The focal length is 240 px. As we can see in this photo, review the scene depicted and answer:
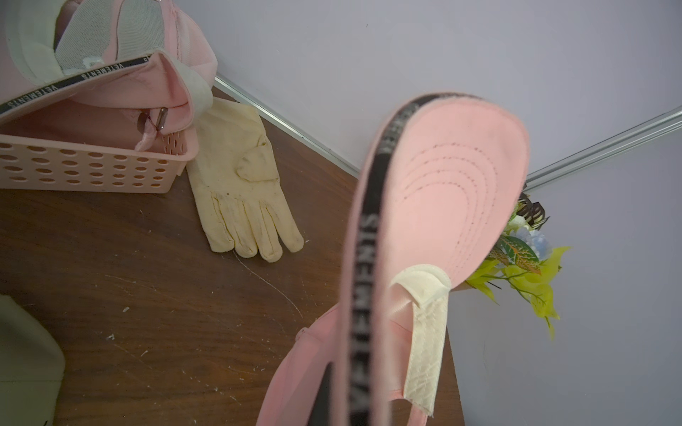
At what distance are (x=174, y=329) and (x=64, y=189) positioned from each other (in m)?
0.153

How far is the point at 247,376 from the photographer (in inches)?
10.85

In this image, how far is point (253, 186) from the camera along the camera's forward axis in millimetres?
353

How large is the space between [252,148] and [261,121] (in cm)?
5.9

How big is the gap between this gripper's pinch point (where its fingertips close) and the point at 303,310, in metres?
0.271

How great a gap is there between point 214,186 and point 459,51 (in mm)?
397

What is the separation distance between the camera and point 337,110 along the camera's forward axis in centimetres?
44.4

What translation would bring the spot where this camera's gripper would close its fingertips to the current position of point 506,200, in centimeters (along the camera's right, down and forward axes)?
(7.7, -6.4, 1.7)

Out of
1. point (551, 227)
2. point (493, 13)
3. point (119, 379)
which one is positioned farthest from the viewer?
point (551, 227)

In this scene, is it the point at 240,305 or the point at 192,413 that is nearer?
the point at 192,413

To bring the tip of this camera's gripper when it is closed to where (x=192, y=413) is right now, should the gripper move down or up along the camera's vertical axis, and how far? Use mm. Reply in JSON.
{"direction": "down", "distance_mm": 114}

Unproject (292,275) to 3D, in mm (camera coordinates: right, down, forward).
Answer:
(-73, 62, 361)

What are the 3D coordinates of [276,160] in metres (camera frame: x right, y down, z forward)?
(-0.113, -0.115, 0.414)

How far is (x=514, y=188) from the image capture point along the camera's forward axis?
109 mm

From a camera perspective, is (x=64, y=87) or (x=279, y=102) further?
(x=279, y=102)

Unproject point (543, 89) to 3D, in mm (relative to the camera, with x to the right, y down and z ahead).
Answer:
(338, -223, 401)

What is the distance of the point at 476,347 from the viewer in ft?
1.902

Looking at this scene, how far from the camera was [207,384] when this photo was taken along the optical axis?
24.7 cm

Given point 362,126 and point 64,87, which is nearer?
point 64,87

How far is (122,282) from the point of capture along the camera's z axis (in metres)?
0.229

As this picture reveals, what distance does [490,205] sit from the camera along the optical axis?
0.110 metres

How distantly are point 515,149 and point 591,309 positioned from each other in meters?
0.578

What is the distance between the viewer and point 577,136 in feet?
1.562

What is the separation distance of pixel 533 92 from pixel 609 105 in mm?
146

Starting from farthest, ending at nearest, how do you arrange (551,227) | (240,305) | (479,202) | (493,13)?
(551,227)
(493,13)
(240,305)
(479,202)

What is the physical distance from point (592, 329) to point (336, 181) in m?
0.559

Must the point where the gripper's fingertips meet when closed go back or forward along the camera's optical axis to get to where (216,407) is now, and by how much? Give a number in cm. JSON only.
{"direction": "forward", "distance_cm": 15.2}
